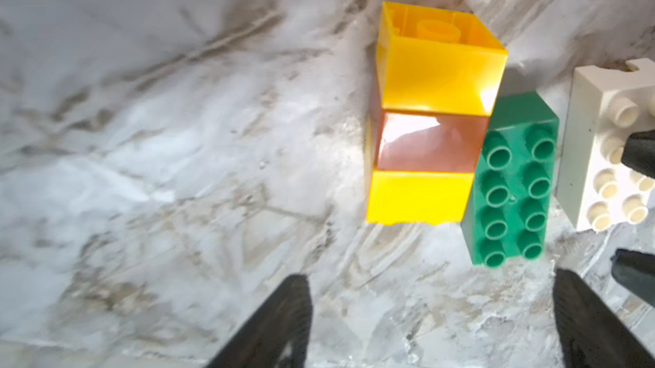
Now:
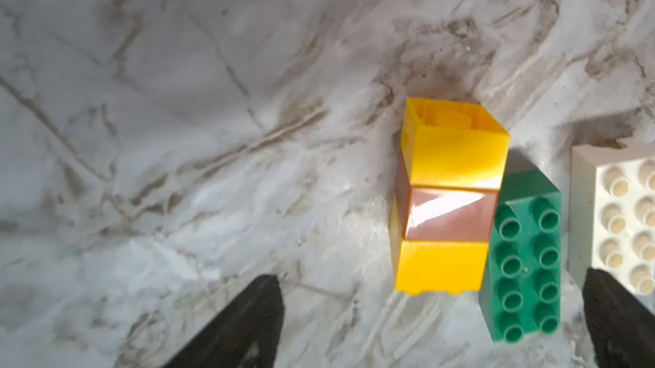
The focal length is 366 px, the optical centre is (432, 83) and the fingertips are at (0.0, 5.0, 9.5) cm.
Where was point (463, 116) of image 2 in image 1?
[451, 27]
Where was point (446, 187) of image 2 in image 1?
[426, 112]
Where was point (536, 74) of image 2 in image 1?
out of view
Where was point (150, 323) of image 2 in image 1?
[103, 243]
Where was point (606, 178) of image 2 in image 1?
[612, 105]
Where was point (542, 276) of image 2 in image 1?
[530, 205]
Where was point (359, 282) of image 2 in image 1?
[333, 206]
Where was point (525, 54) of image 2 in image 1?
out of view
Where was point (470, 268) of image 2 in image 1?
[451, 199]
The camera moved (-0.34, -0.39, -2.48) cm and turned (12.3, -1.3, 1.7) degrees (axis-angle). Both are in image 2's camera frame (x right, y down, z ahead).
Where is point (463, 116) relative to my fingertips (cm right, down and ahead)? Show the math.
Same point in image 1: (451, 27)
Lens distortion: small, but non-square pixels can throw off triangulation
Depth by eye: about 12.8 cm
Right of the camera = (x - centre x) * depth / focal length = (463 - 432) * 12.8 / 366 = 1.1 cm
Down from the camera = (y - centre y) * depth / focal length = (116 - 83) * 12.8 / 366 = 1.2 cm
Offset = (right, down, depth) - fingertips = (1.1, 1.2, 12.8) - (0.0, 5.0, 9.5) = (1.1, -3.8, 3.3) cm
Is that point where the fingertips would close? no
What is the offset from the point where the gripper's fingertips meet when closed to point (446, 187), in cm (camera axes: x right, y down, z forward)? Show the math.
Same point in image 1: (426, 112)
Lens distortion: small
Without the rotation = (426, 112) rotated by (-12.3, 1.3, -1.7) degrees = (436, 194)
Parallax in x = 436 - 446 = -10 px
Pixels from centre = 436 - 432 = 4 px
Depth = (focal length * move right - pixels from centre * move ahead) / parallax = (366 * (-0.34) - 4 * (-2.48)) / (-10) = (-124.44 - (-9.92)) / (-10) = -114.52 / (-10) = 11.5 cm
Right of the camera: about 0.4 cm
Down from the camera: about 3.0 cm
Offset = (right, down, depth) - fingertips = (0.4, 3.0, 11.5) - (0.0, 5.0, 9.5) = (0.4, -2.0, 2.0) cm
Is that point where the fingertips would close? no
